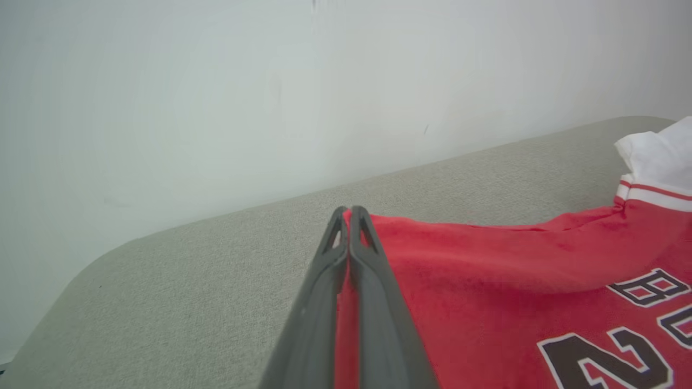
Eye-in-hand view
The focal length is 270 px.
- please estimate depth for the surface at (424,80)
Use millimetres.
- 469 mm
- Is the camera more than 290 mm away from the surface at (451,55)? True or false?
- True
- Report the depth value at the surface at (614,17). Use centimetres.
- 51.0 cm
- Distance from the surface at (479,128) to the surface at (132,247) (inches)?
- 25.3 in
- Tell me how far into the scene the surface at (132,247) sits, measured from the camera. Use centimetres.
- 35.6 cm
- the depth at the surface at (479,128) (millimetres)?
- 551 mm
